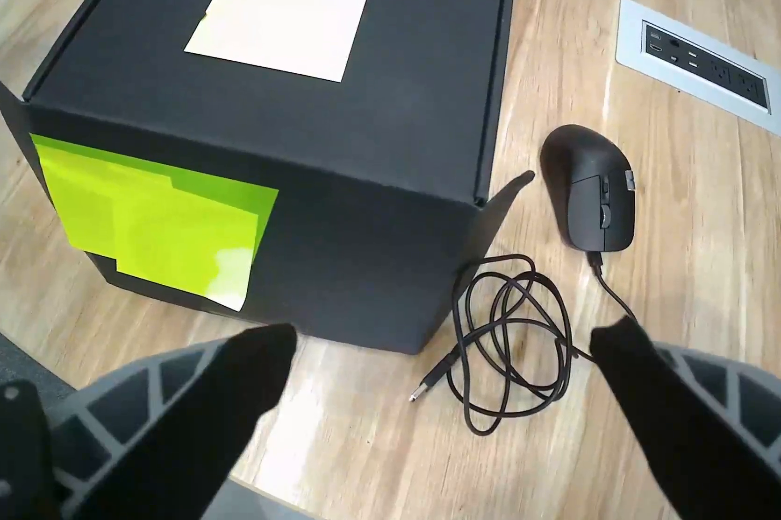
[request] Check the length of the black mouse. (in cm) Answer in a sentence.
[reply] My estimate is 11.6 centimetres.
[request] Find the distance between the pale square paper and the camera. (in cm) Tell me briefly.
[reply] Approximately 22.4 centimetres.
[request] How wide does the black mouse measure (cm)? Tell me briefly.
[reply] Around 7.0 centimetres across.
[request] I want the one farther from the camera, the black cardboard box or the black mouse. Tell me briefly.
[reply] the black mouse
